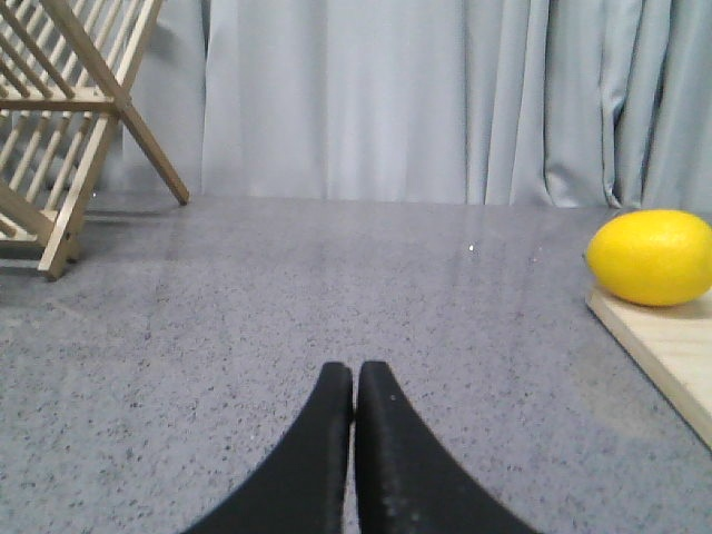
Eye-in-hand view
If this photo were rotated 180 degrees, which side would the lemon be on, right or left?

left

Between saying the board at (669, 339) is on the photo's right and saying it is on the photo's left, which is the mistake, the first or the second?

the second

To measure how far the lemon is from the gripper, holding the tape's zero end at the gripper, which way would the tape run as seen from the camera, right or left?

right

